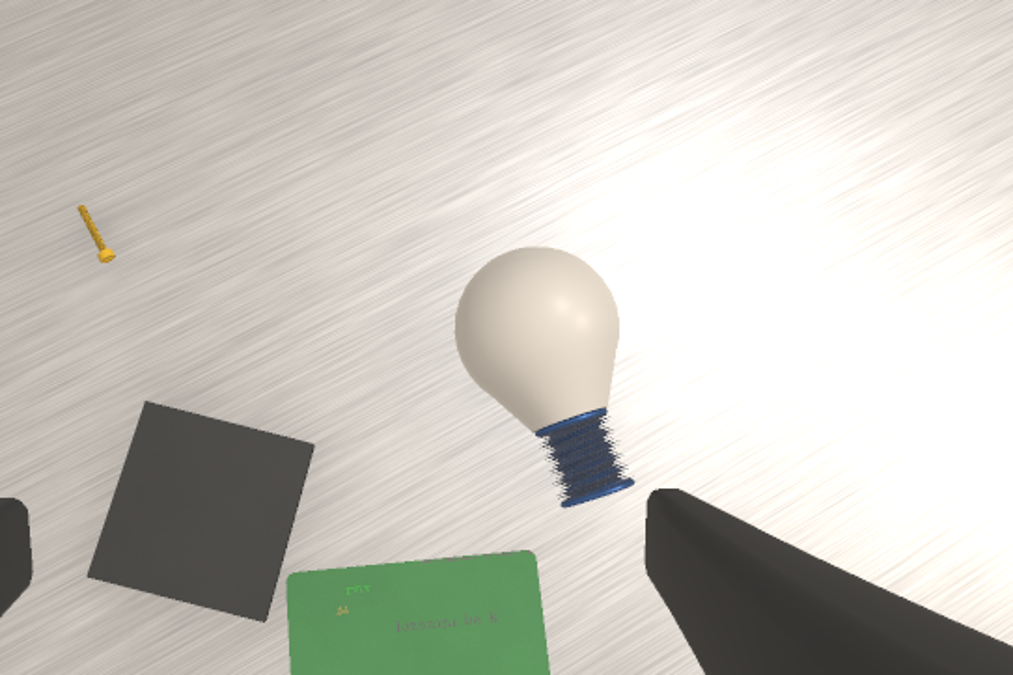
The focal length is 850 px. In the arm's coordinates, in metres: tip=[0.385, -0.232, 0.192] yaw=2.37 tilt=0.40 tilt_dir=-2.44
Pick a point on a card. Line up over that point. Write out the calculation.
Card: pixel (420, 638)
Spot straight below the gripper: (354, 534)
Error right in the image ≈ 0.022 m
Error up in the image ≈ -0.034 m
Image right, in the arm's axes = (cos(yaw), sin(yaw)) = (cos(2.37), sin(2.37)) = (-0.717, 0.697)
Image up, in the arm's axes = (-sin(yaw), cos(yaw)) = (-0.697, -0.717)
Move = error right × image right + error up × image up = 0.022 × (-0.717, 0.697) + (-0.034) × (-0.697, -0.717) = (0.008, 0.040) m
Target = tip + move = (0.385, -0.232) + (0.008, 0.040) = (0.393, -0.192) m
Distance to move = √(0.008² + 0.040²) = 0.041 m
Lined up to begin with (within 0.02 m)? 0.041 ≥ 0.02, so no
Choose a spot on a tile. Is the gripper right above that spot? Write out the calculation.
Tile: pixel (202, 511)
Spot straight below the gripper: (354, 534)
Error right in the image ≈ -0.052 m
Error up in the image ≈ 0.008 m
Image right, in the arm's axes = (cos(yaw), sin(yaw)) = (cos(2.37), sin(2.37)) = (-0.717, 0.697)
Image up, in the arm's axes = (-sin(yaw), cos(yaw)) = (-0.697, -0.717)
Move = error right × image right + error up × image up = -0.052 × (-0.717, 0.697) + 0.008 × (-0.697, -0.717) = (0.032, -0.042) m
Target = tip + move = (0.385, -0.232) + (0.032, -0.042) = (0.417, -0.274) m
Distance to move = √(0.032² + (-0.042)²) = 0.053 m
Lined up (within 0.02 m)? 0.053 ≥ 0.02, so no
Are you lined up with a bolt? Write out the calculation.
Bolt: pixel (103, 250)
Spot straight below the gripper: (354, 534)
Error right in the image ≈ -0.091 m
Error up in the image ≈ 0.101 m
Image right, in the arm's axes = (cos(yaw), sin(yaw)) = (cos(2.37), sin(2.37)) = (-0.717, 0.697)
Image up, in the arm's axes = (-sin(yaw), cos(yaw)) = (-0.697, -0.717)
Move = error right × image right + error up × image up = -0.091 × (-0.717, 0.697) + 0.101 × (-0.697, -0.717) = (-0.005, -0.136) m
Target = tip + move = (0.385, -0.232) + (-0.005, -0.136) = (0.380, -0.368) m
Distance to move = √((-0.005)² + (-0.136)²) = 0.136 m
Lined up (within 0.02 m)? 0.136 ≥ 0.02, so no
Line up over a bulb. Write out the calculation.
Bulb: pixel (547, 358)
Spot straight below the gripper: (354, 534)
Error right in the image ≈ 0.059 m
Error up in the image ≈ 0.052 m
Image right, in the arm's axes = (cos(yaw), sin(yaw)) = (cos(2.37), sin(2.37)) = (-0.717, 0.697)
Image up, in the arm's axes = (-sin(yaw), cos(yaw)) = (-0.697, -0.717)
Move = error right × image right + error up × image up = 0.059 × (-0.717, 0.697) + 0.052 × (-0.697, -0.717) = (-0.079, 0.004) m
Target = tip + move = (0.385, -0.232) + (-0.079, 0.004) = (0.306, -0.228) m
Distance to move = √((-0.079)² + 0.004²) = 0.079 m
Lined up to begin with (within 0.02 m)? 0.079 ≥ 0.02, so no
